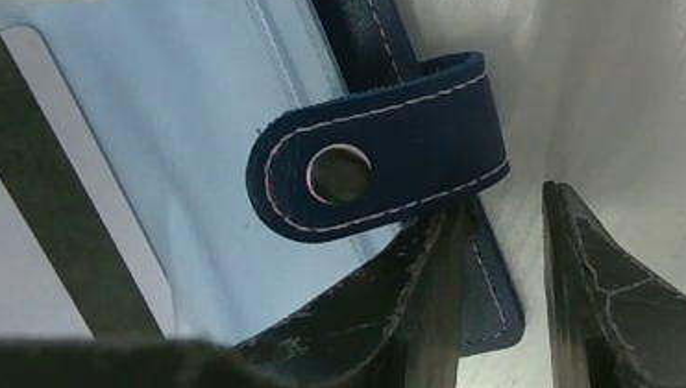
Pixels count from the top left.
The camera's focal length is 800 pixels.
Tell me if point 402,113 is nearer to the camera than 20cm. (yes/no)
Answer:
Yes
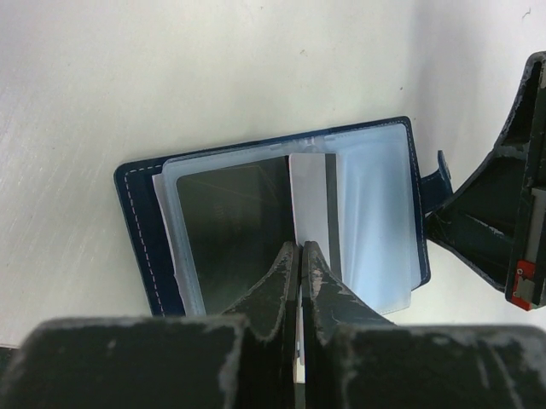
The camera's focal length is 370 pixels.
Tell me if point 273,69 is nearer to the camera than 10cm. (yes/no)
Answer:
No
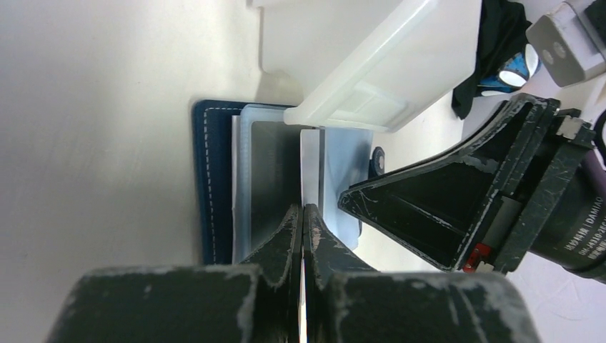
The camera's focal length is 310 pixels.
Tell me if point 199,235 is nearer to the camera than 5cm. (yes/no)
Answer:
No
